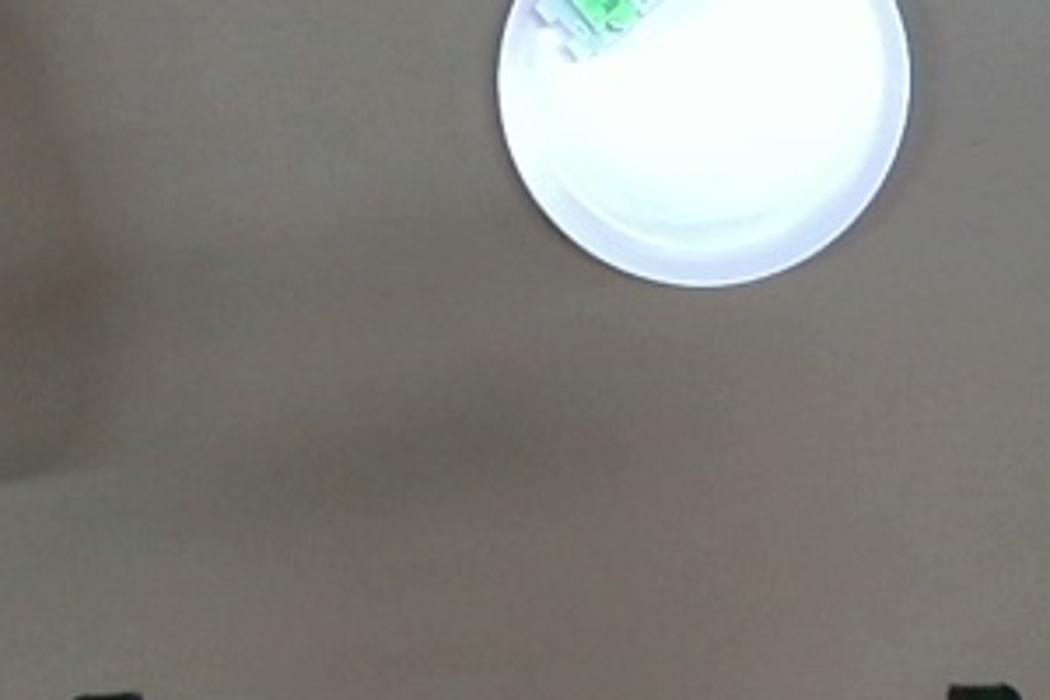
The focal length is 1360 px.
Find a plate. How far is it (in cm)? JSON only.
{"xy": [719, 145], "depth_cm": 62.3}
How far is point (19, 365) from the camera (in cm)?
65.2
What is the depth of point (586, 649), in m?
0.665
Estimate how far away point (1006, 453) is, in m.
0.645
